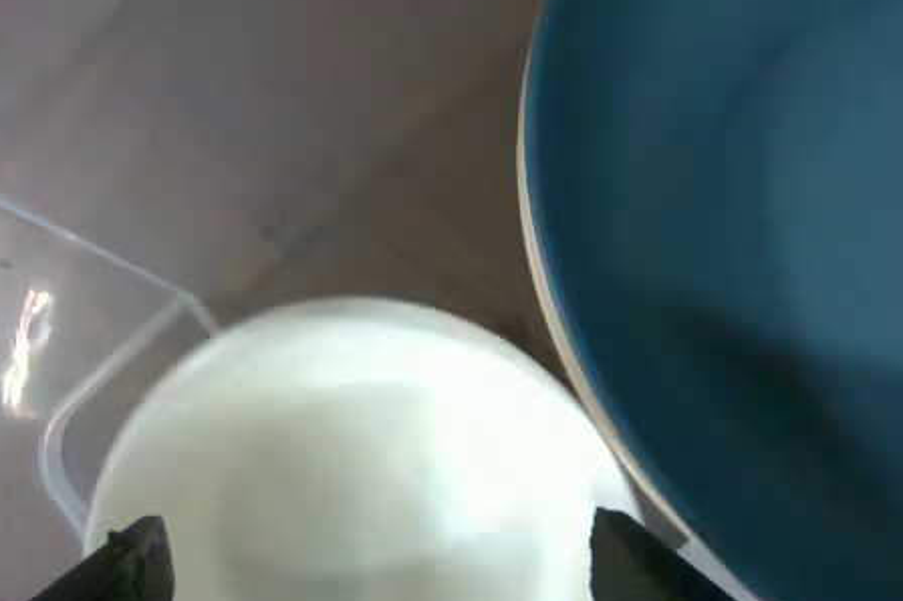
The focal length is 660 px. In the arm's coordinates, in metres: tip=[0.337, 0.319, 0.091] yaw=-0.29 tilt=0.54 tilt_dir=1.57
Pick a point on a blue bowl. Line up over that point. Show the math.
Blue bowl: pixel (770, 91)
Going straight down, the gripper lands at: (417, 468)
Error right in the image ≈ 0.086 m
Error up in the image ≈ 0.093 m
Image right, in the arm's axes = (cos(yaw), sin(yaw)) = (cos(-0.29), sin(-0.29)) = (0.958, -0.286)
Image up, in the arm's axes = (-sin(yaw), cos(yaw)) = (0.286, 0.958)
Move = error right × image right + error up × image up = 0.086 × (0.958, -0.286) + 0.093 × (0.286, 0.958) = (0.109, 0.064) m
Goal = tip + move = (0.337, 0.319) + (0.109, 0.064) = (0.446, 0.383) m
Distance to move = √(0.109² + 0.064²) = 0.126 m
Lined up to begin with (within 0.02 m)? 0.126 ≥ 0.02, so no
